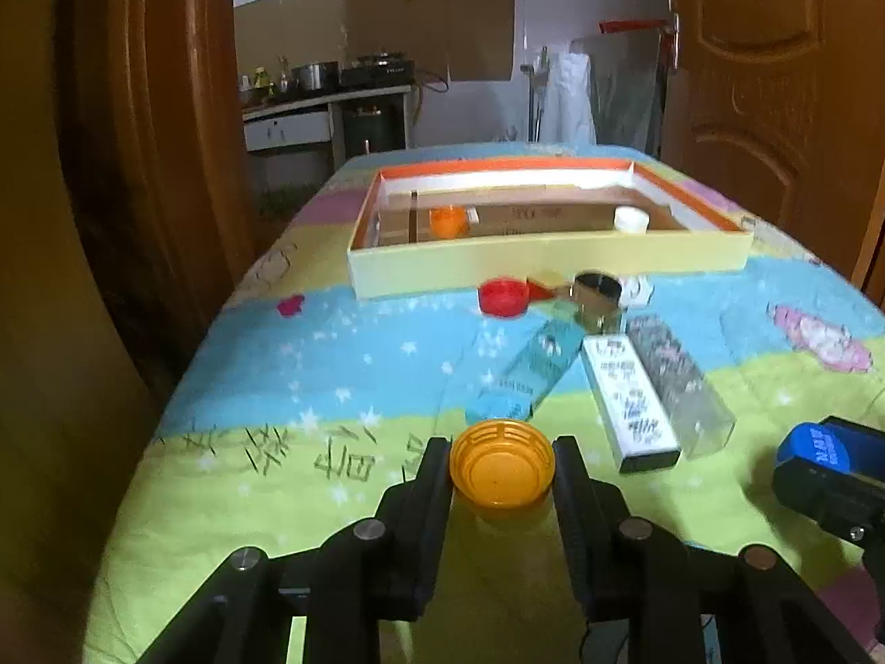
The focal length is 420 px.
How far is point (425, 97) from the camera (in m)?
1.838
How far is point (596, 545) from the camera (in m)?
0.078
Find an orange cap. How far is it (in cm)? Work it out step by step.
Location: (499, 462)
Edges: (449, 465), (553, 465)
Apparent span = 553 - 449 = 104 px
Real span: about 2.8 cm
Depth = focal length * real span / apparent span = 420 * 2.8 / 104 = 11.3 cm
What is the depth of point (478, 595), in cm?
11.4
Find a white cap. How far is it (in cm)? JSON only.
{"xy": [631, 219], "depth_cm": 33.3}
